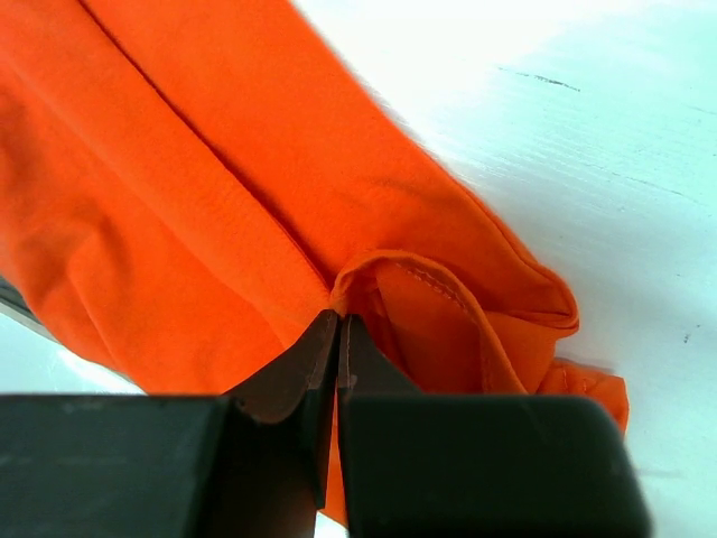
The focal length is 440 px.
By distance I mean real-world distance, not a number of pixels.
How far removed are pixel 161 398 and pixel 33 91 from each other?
0.209 m

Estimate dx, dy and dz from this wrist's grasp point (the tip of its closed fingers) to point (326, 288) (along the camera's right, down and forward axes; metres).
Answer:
(-0.005, -0.012, 0.005)

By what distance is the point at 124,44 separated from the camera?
0.160 m

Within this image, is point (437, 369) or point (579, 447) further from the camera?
point (437, 369)

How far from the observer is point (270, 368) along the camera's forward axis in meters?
0.094

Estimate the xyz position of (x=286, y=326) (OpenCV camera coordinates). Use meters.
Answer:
(-0.027, 0.019, 0.161)

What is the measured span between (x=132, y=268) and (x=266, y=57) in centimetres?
10.3

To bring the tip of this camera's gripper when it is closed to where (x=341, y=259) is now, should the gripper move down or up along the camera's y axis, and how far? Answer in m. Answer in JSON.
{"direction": "up", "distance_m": 0.022}

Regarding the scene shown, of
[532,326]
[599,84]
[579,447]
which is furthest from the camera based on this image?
[532,326]

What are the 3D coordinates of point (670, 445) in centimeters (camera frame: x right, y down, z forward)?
(10.4, 5.7, 14.5)

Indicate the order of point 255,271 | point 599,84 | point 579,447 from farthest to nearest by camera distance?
1. point 255,271
2. point 599,84
3. point 579,447

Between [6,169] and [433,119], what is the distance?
0.612ft

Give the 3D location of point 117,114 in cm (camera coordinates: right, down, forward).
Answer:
(-9.0, -6.0, 16.2)

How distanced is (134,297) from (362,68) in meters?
0.131

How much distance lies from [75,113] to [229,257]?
0.081 meters

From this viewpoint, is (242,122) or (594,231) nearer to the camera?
(594,231)

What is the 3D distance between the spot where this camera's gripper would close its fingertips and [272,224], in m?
0.043

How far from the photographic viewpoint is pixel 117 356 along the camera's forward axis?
0.191 metres

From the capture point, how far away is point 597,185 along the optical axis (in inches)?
4.95

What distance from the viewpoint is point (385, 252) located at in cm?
14.3

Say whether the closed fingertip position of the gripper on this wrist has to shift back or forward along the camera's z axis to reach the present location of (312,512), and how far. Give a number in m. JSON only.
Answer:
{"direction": "back", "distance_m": 0.070}

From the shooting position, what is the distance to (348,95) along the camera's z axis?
141mm

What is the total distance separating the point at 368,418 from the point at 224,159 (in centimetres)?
14.6

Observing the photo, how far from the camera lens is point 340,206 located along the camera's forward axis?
150mm

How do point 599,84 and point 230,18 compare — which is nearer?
point 599,84

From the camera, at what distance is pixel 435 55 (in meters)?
0.129

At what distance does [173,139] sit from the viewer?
6.30 inches
